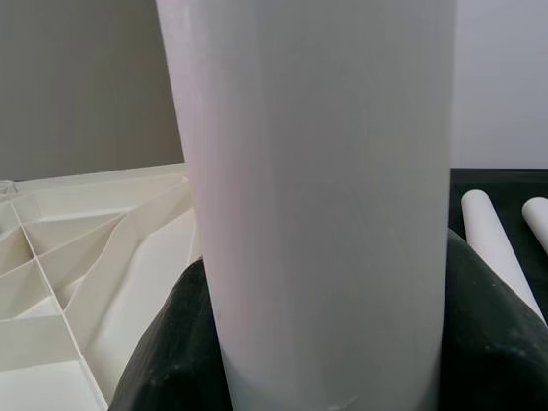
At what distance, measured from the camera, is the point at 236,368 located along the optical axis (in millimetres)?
60

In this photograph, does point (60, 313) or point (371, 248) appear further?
point (60, 313)

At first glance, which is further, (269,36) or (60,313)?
(60,313)

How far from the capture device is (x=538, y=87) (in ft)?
1.482

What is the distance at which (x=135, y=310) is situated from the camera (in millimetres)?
246

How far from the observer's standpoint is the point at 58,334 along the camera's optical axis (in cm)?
22.0

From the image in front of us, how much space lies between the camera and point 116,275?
28.1 centimetres

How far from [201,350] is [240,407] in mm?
12

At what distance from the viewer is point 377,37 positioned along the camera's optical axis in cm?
4.9

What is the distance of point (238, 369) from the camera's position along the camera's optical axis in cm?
6.0

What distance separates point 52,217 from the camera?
39.7 cm

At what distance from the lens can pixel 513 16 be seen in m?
0.440

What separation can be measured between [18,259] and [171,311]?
0.300 meters

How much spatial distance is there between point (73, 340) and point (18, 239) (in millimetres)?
156

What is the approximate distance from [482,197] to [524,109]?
0.431 ft

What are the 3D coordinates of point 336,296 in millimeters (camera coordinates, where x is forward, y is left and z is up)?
(52, -8, -12)

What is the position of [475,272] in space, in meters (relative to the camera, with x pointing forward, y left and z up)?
(0.064, -0.033, -0.011)

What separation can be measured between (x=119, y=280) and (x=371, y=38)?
26.7 centimetres

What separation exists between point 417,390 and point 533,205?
0.421 meters

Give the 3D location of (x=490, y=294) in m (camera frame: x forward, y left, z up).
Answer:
(0.060, -0.033, -0.014)

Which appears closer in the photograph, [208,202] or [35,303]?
[208,202]
